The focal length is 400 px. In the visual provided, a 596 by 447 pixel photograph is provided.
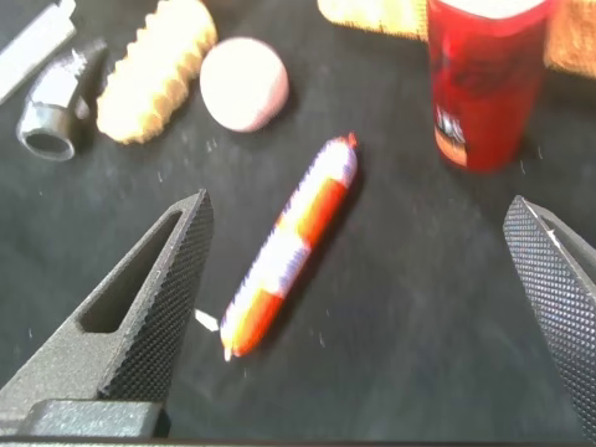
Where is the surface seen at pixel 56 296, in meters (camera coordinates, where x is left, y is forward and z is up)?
(0.214, 0.373, -0.065)

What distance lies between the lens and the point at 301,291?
0.29 meters

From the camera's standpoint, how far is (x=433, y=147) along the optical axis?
28.5cm

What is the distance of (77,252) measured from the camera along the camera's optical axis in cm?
37.9

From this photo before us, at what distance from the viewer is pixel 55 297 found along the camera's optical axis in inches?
14.69

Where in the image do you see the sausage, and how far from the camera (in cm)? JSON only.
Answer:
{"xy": [288, 248], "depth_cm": 28.1}

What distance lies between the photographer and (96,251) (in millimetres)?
372

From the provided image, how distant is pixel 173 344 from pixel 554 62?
0.30m

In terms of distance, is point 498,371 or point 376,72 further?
point 376,72

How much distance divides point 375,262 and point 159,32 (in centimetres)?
28.1

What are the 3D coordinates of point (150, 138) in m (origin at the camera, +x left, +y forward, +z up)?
(0.135, 0.383, 0.078)

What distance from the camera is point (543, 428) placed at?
8.56 inches

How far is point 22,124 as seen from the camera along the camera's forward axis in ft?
1.25

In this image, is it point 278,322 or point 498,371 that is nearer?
point 498,371

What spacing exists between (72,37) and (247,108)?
11.23 inches

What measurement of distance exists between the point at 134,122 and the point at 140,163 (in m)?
0.04

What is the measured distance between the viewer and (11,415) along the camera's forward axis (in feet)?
0.22

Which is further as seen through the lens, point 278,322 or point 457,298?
point 278,322
